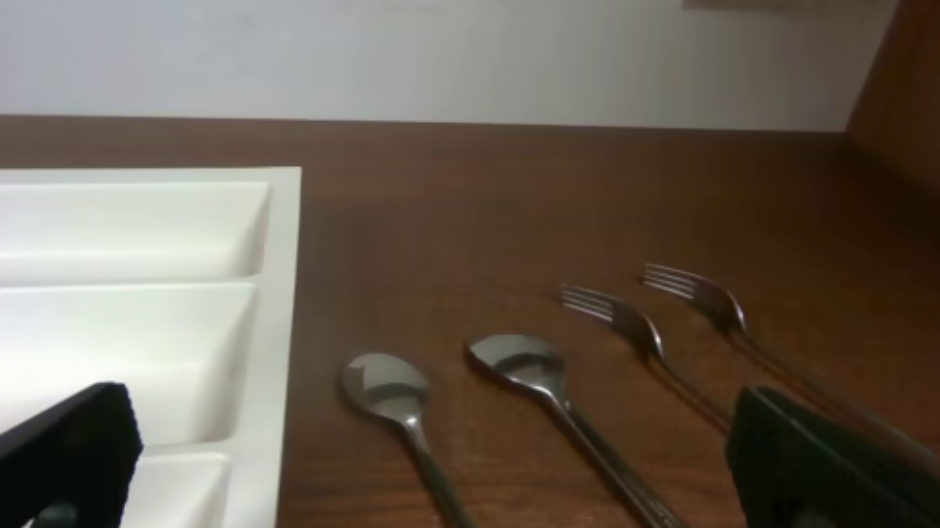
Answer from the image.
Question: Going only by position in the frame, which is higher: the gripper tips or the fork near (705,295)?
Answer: the fork near (705,295)

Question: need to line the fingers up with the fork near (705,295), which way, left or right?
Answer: right

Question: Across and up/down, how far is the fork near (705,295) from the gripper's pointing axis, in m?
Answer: right by 0.180 meters; down by 0.160 meters

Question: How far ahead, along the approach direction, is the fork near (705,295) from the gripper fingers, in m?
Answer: about 0.267 meters

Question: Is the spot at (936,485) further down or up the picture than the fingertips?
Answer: down

